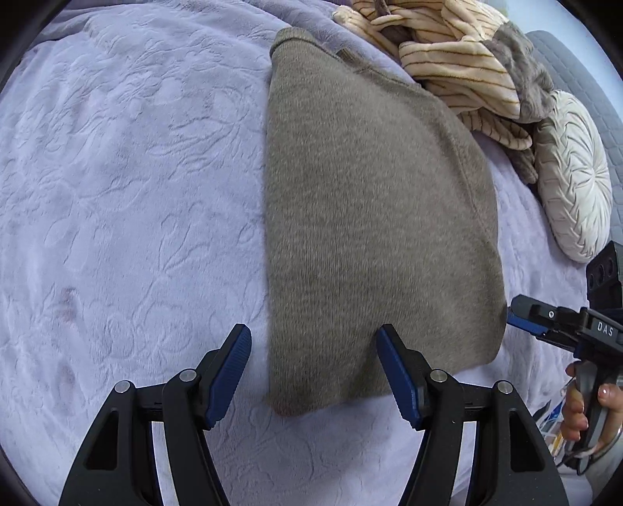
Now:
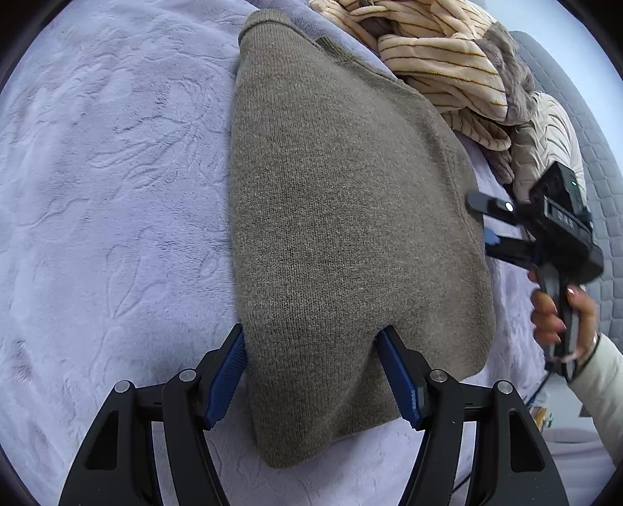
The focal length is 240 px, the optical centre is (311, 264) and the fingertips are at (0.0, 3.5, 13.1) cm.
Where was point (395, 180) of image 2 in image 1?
[401, 166]
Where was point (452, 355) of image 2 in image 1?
[463, 340]
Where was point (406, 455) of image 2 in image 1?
[413, 438]
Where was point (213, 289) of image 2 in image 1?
[248, 252]
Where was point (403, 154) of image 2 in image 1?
[413, 148]
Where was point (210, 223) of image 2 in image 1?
[249, 201]
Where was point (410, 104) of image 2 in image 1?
[424, 106]
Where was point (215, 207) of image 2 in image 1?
[253, 189]
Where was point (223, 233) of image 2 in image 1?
[259, 209]
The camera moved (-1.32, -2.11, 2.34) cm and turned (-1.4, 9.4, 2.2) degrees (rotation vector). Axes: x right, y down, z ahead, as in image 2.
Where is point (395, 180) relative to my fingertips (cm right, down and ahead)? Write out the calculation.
Same point in image 1: (401, 166)
Lens distortion: too large to triangulate
Estimated depth ≈ 12.3 cm
Right of the camera ≈ 4.7 cm
Down from the camera ≈ -4.7 cm
Offset = (right, down, depth) - fingertips = (4.7, -4.7, 12.3) - (0.0, 3.5, 13.1) = (4.7, -8.2, -0.8) cm
Between the fingers? no
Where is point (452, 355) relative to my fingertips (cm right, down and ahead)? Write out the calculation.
Same point in image 1: (463, 340)
Lens distortion: large, but it mostly cancels out here
With the camera's turn undone = (463, 340) rotated by (1.4, -9.4, -2.2) degrees = (414, 323)
Parallax in x = 414 - 452 = -38 px
Pixels from centre = 414 - 311 = 103 px
Depth = (focal length * move right - pixels from centre * move ahead) / parallax = (240 * (-1.32) - 103 * 2.34) / (-38) = (-316.8 - 241.02) / (-38) = -557.82 / (-38) = 14.7 cm
Right of the camera ≈ 10.4 cm
Down from the camera ≈ 6.8 cm
Offset = (right, down, depth) - fingertips = (10.4, 6.8, 14.7) - (0.0, 3.5, 13.1) = (10.4, 3.3, 1.6) cm
Between the fingers? no
